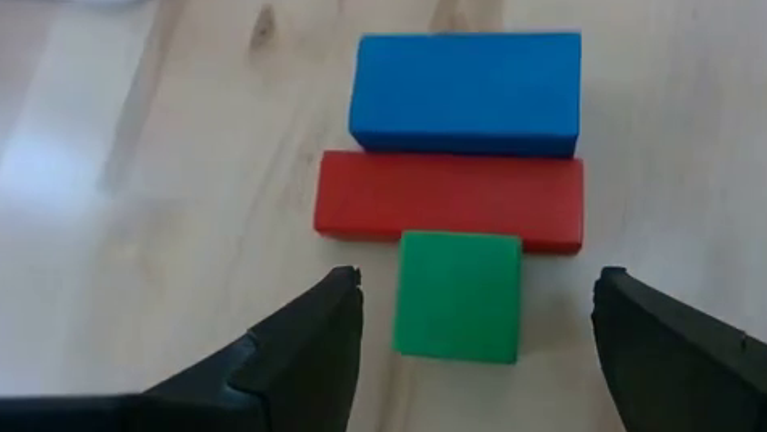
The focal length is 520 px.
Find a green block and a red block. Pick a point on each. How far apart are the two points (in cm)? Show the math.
Green block: pixel (458, 295), depth ~ 12.3 cm
Red block: pixel (448, 200), depth ~ 14.1 cm
Difference in the image plane ~ 2.2 cm
Depth difference = 14.1 - 12.3 = 1.8 cm
Distance = sqrt(difference in the image plane**2 + depth difference**2) = sqrt(2.2**2 + 1.8**2) = 2.8 cm
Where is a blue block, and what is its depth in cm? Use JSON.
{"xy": [466, 94], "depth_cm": 13.5}
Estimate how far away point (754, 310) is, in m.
0.137
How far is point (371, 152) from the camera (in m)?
0.149
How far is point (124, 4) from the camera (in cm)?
20.0
